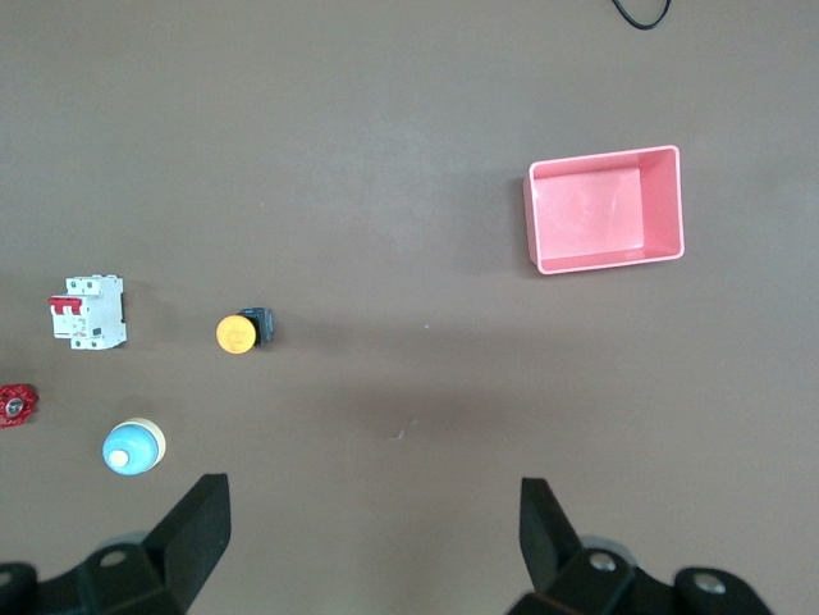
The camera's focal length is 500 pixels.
the yellow button near column 234, row 332 separation from fingertips (metres)	0.369
